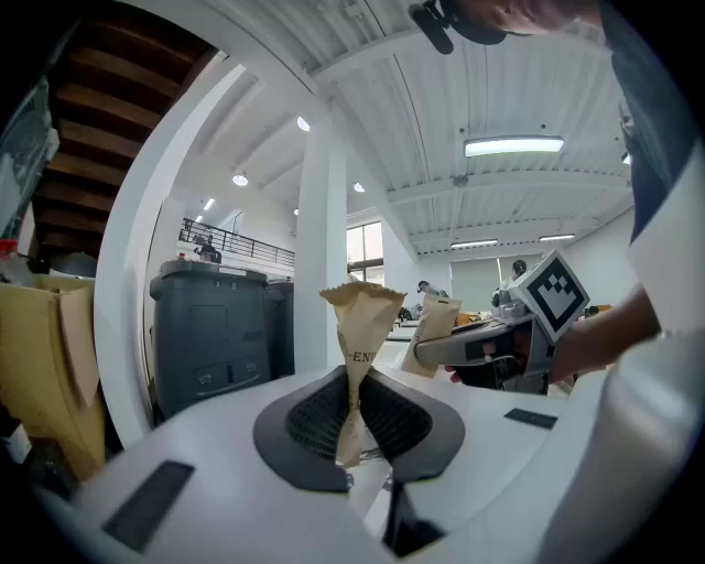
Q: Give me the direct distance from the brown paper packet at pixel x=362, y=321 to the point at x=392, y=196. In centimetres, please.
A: 272.1 cm
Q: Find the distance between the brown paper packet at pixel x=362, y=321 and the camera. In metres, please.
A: 0.088 m
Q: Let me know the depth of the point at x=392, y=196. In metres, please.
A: 2.352 m
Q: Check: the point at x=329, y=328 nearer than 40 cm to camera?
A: nope
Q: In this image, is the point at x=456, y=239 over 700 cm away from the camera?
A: nope
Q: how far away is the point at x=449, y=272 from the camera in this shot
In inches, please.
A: 201.5 in
